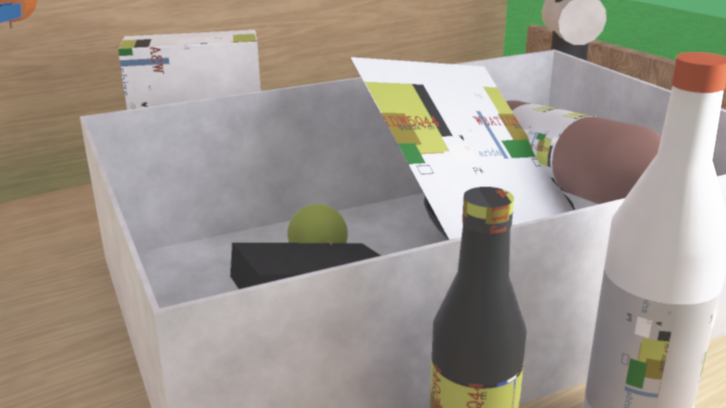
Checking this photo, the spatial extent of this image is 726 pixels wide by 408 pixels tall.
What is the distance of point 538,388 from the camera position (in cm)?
63.1

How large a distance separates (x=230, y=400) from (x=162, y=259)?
378 mm

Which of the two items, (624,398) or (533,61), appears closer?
(624,398)

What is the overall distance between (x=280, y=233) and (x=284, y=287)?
0.420m

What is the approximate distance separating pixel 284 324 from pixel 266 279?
6.13 inches

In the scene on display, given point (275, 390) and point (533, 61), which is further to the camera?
point (533, 61)

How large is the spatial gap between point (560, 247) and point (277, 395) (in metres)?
0.238

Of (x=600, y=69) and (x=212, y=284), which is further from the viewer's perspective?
(x=600, y=69)

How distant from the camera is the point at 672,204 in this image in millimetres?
478

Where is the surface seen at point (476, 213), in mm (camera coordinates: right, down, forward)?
(66, 6, 443)

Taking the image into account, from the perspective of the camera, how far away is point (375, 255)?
75.3cm

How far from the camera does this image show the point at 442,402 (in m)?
0.495

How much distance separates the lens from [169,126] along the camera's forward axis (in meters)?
0.820

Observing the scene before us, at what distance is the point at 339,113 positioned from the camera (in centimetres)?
90.1

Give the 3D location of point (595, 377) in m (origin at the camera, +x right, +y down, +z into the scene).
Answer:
(0.170, 0.127, 0.556)

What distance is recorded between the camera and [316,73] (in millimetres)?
1277

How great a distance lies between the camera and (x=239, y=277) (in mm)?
718
